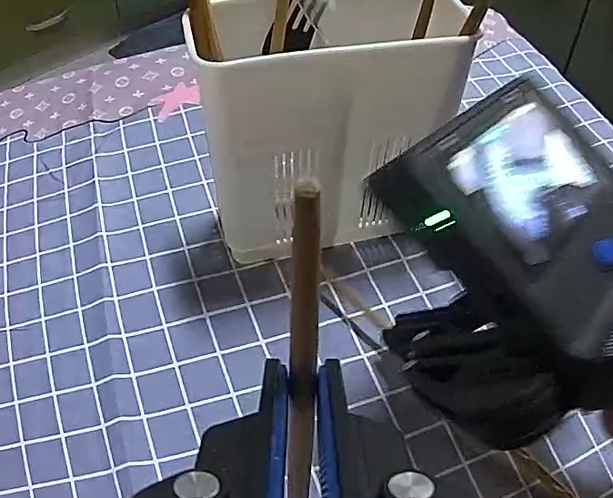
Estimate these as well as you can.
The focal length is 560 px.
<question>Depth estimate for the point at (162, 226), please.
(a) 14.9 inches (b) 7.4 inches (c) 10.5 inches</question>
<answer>(a) 14.9 inches</answer>
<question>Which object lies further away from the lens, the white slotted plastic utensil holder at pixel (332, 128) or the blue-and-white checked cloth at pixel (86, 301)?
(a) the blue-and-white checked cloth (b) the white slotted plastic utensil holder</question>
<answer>(a) the blue-and-white checked cloth</answer>
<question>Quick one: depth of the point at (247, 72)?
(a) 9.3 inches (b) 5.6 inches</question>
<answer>(a) 9.3 inches</answer>
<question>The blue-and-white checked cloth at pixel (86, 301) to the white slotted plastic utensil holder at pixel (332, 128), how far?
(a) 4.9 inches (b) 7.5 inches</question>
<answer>(b) 7.5 inches</answer>
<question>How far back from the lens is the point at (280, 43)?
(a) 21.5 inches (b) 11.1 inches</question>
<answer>(b) 11.1 inches</answer>
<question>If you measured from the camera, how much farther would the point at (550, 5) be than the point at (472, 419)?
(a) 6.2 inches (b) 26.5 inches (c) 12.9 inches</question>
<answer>(b) 26.5 inches</answer>
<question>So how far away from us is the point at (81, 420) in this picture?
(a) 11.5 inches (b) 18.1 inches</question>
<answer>(a) 11.5 inches</answer>
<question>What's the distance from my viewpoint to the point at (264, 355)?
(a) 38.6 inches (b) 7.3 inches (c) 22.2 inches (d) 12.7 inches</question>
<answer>(d) 12.7 inches</answer>
